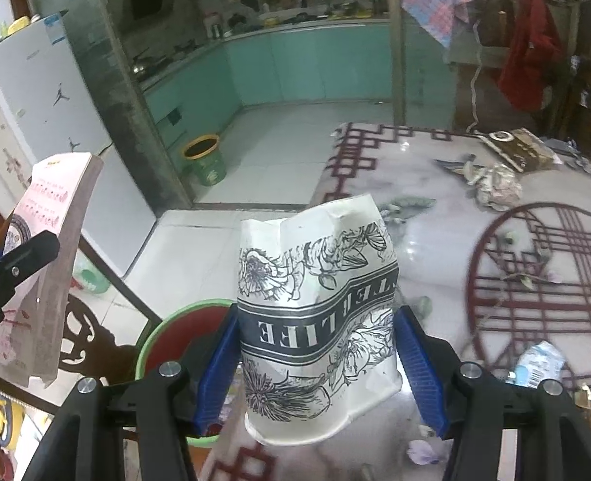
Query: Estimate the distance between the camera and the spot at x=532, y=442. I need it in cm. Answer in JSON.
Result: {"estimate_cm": 4.3}
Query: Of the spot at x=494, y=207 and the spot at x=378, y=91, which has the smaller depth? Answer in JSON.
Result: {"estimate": "spot at x=494, y=207"}
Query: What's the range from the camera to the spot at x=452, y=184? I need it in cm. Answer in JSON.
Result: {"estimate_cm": 46.1}
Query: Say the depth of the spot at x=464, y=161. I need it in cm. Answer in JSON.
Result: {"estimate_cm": 49.8}
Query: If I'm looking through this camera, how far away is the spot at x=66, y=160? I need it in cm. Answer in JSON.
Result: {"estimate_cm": 15.3}
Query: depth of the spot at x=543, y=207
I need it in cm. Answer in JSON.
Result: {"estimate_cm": 38.5}
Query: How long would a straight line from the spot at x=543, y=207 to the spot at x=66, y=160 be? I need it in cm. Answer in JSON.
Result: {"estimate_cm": 62.8}
